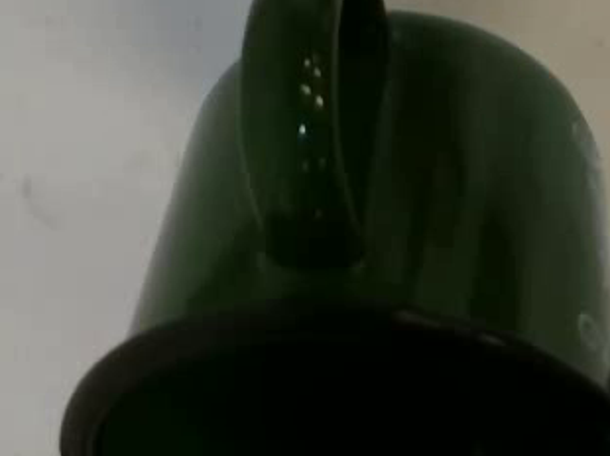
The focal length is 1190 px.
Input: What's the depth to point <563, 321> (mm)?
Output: 146 mm or so.
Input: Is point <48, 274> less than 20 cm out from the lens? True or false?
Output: False
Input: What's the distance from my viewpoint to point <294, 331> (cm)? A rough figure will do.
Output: Estimated at 13 cm.
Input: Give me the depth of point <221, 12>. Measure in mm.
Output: 303 mm from the camera.
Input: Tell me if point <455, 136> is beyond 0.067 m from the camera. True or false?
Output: True
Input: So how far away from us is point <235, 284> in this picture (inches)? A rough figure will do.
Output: About 5 in.
